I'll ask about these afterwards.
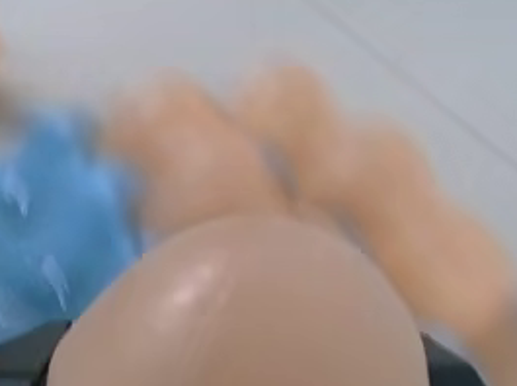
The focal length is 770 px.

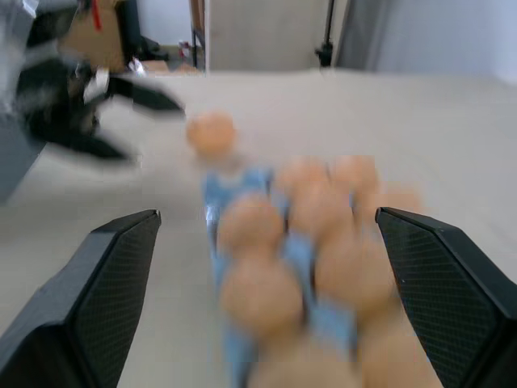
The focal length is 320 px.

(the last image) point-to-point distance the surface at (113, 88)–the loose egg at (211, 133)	96 millimeters.
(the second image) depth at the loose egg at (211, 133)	317 millimeters.
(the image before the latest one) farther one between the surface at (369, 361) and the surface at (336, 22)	The surface at (336, 22).
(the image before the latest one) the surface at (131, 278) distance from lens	72 millimeters.
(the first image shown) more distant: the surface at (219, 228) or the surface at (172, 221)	The surface at (172, 221).
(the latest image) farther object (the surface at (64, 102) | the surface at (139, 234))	The surface at (64, 102).
